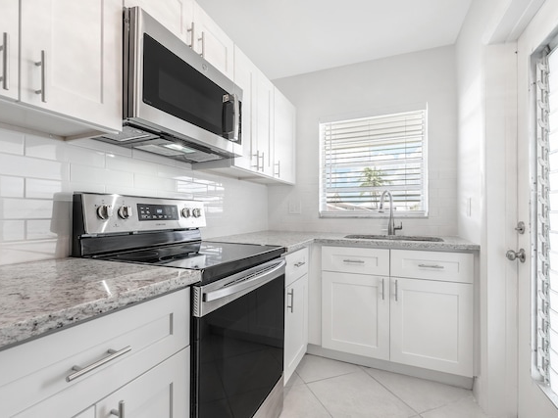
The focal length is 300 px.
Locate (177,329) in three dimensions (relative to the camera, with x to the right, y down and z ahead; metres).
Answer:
(-0.31, 0.37, 0.91)

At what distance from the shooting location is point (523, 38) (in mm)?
1587

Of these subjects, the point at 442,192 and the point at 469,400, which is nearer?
the point at 469,400

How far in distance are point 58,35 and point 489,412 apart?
2610 millimetres

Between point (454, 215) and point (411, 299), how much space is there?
903 mm

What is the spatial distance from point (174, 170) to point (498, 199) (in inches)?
72.7

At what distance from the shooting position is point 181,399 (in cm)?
93

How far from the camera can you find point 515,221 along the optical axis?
64.6 inches

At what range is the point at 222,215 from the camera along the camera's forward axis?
2.30 metres

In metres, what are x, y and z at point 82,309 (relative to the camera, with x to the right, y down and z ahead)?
(-0.41, 0.21, 0.61)

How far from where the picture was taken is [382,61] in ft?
9.10

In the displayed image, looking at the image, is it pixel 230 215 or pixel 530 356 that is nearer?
pixel 530 356

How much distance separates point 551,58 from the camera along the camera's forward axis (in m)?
1.35

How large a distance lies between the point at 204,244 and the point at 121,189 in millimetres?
575

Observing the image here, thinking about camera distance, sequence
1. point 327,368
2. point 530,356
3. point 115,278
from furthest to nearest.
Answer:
point 327,368, point 530,356, point 115,278

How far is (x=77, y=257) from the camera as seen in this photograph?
3.90ft

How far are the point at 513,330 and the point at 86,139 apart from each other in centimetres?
231

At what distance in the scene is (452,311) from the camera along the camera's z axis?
1963 millimetres

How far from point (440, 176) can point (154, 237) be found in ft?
7.48

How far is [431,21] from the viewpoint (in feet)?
7.43

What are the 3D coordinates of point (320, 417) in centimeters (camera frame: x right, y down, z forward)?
(22, 115, 167)

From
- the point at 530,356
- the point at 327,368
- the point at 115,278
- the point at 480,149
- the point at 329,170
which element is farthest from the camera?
the point at 329,170

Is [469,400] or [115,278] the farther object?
[469,400]
